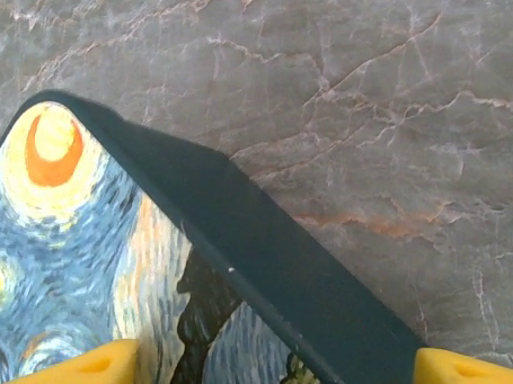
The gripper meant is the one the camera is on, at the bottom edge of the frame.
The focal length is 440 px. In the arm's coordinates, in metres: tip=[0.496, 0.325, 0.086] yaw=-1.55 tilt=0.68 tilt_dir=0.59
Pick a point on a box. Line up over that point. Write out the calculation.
Box: at (68, 275)
Where the gripper would land: (287, 368)
Offset right in the picture ≈ -0.048 m
Offset up in the picture ≈ 0.019 m
Picture right, in the arm's axes = (cos(yaw), sin(yaw)) = (cos(-1.55), sin(-1.55)) = (0.021, -1.000)
Picture up, in the arm's axes = (-sin(yaw), cos(yaw)) = (1.000, 0.021)
Move = offset right · picture right + offset up · picture up = -0.048 · (0.021, -1.000) + 0.019 · (1.000, 0.021) = (0.018, 0.048) m
Target = tip + move = (0.496, 0.325) + (0.018, 0.048) = (0.514, 0.373) m
Length of the move = √(0.018² + 0.048²) = 0.051 m
Already lined up (within 0.02 m)? 0.051 ≥ 0.02, so no
